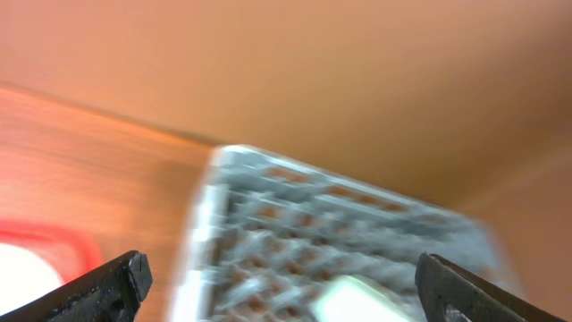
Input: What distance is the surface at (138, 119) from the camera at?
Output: The depth is 0.440 meters.
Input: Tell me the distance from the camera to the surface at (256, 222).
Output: I'd say 0.420 meters.
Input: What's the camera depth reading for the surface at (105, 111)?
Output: Roughly 0.425 meters from the viewpoint.
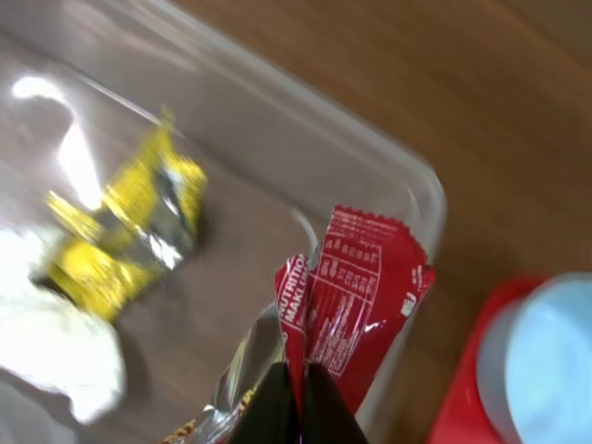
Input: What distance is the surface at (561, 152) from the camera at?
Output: The depth is 0.349 meters.
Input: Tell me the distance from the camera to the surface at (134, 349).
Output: I'd say 0.250 meters.
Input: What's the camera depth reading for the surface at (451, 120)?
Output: Roughly 0.331 meters from the viewpoint.
